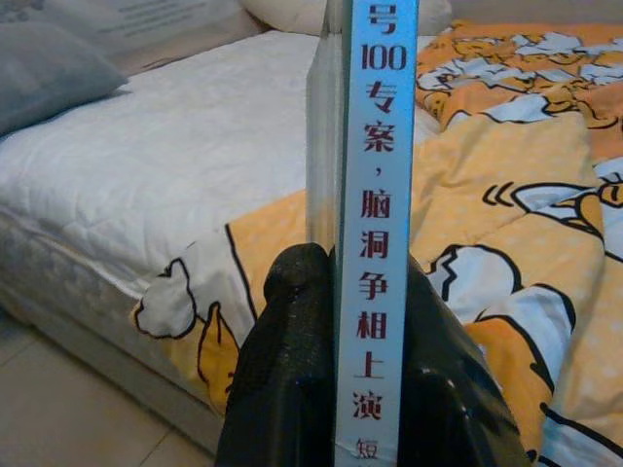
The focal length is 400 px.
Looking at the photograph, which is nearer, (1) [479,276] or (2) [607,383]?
(2) [607,383]

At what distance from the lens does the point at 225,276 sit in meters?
0.458

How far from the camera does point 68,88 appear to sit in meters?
0.878

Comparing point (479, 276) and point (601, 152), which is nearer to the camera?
point (479, 276)

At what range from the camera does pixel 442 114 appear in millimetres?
677

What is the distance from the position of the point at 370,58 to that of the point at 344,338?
44mm

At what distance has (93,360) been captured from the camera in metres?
0.937

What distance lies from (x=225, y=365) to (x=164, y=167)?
0.377 m

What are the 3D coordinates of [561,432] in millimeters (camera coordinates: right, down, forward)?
(187, 150, 303)

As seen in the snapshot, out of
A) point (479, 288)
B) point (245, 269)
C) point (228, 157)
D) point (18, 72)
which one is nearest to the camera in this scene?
point (479, 288)

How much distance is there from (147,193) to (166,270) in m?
0.184

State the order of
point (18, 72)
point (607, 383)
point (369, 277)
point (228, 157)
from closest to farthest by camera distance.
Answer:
point (369, 277) → point (607, 383) → point (228, 157) → point (18, 72)

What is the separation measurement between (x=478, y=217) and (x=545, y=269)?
10.1 cm

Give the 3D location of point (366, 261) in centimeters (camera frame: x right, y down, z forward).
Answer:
(0.8, 0.4, 6.2)

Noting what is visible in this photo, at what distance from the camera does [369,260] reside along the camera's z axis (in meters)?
0.062

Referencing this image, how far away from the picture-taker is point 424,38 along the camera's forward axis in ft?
3.961

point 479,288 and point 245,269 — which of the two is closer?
point 479,288

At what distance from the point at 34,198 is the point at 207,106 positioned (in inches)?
15.25

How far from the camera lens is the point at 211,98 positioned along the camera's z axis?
0.918 meters

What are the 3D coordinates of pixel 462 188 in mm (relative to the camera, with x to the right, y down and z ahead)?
(182, -59, 491)

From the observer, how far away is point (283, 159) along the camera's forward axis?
66.0 centimetres

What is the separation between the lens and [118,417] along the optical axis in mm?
917

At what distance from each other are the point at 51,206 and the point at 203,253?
14.39 inches
